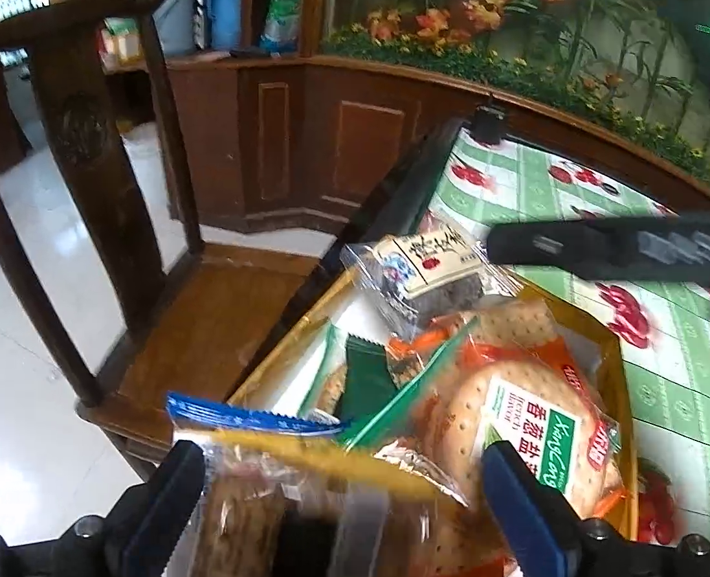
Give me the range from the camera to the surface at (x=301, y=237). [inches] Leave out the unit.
63.1
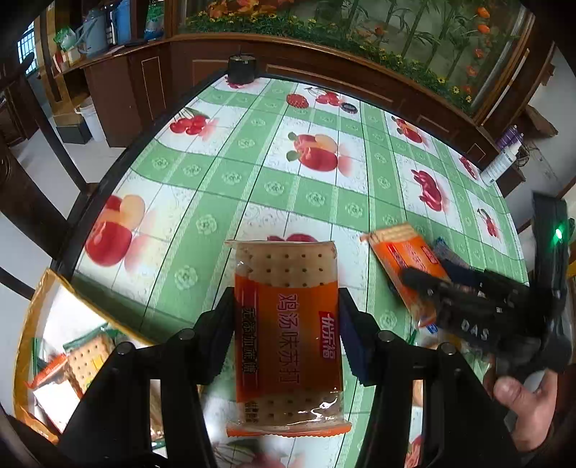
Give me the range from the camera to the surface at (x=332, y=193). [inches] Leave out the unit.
10.2
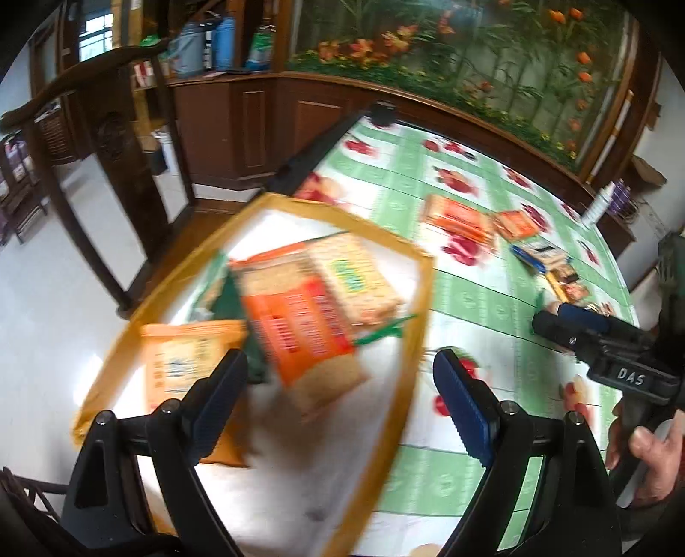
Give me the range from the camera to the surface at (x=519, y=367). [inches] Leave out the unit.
8.7
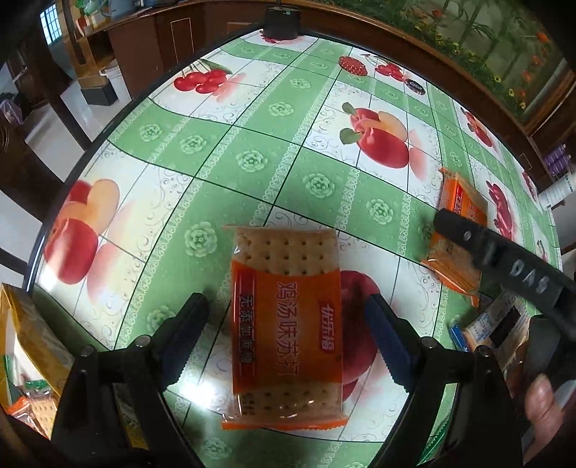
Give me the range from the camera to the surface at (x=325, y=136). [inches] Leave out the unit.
6.6
